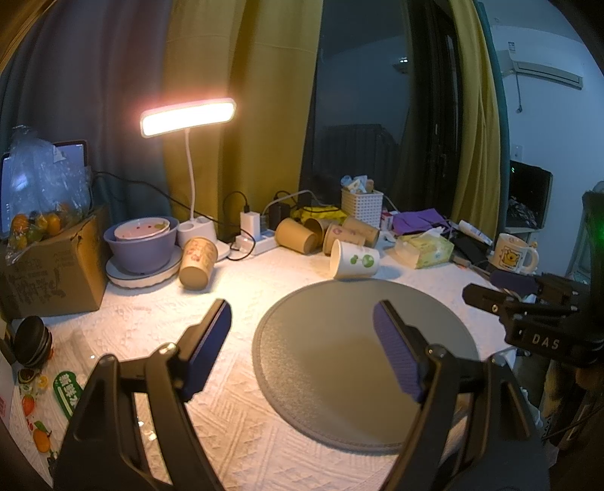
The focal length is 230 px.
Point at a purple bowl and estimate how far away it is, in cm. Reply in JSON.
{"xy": [141, 256], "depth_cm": 33.8}
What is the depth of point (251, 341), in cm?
27.3
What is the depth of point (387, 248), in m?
0.56
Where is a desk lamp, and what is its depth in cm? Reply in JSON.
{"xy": [185, 116], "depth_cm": 27.6}
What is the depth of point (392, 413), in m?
0.17
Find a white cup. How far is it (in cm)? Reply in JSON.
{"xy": [351, 260], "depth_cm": 40.0}
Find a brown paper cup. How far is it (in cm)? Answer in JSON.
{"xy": [200, 254], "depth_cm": 36.9}
